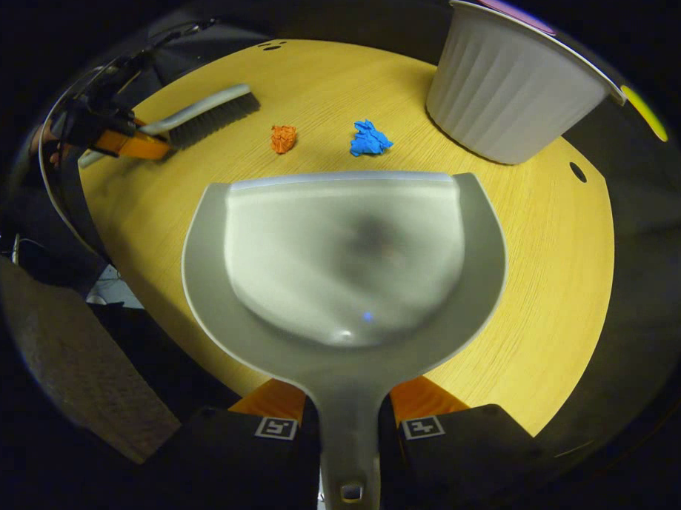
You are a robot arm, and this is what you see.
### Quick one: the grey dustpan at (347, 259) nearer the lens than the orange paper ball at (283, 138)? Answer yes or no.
yes

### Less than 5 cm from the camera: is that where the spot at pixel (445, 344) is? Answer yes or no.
no

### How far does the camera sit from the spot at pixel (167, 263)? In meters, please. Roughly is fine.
Depth: 0.20 m.

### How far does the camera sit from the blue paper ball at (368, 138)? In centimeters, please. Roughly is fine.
22 cm from the camera.

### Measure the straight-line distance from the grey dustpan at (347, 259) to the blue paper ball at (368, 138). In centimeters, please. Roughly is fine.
Straight line: 16 cm.

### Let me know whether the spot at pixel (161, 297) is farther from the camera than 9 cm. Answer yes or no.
yes

